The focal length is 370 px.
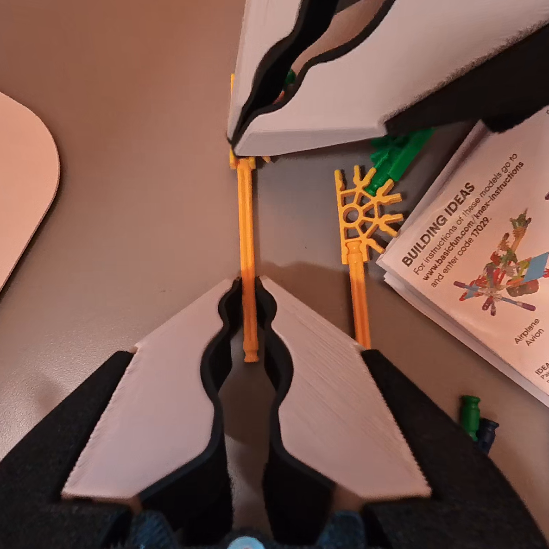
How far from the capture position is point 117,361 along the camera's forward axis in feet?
0.288

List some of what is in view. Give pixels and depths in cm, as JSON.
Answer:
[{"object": "thin orange rod", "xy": [247, 230], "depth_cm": 15.3}, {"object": "orange snowflake connector", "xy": [246, 162], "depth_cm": 15.6}]

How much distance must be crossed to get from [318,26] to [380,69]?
0.092ft

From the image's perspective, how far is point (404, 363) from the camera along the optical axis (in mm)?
154

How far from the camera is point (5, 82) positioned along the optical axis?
6.32 inches

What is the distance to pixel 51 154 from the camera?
0.155 meters

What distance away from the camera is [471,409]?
147 millimetres

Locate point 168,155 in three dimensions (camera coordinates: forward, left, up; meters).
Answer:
(0.160, 0.045, 0.047)

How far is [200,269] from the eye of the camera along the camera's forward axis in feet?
0.507

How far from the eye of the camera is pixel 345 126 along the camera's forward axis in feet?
0.355

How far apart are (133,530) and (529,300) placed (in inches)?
6.02

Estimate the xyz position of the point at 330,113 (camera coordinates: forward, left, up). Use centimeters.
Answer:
(10.9, -1.5, 4.2)

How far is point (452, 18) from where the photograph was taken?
0.084 metres
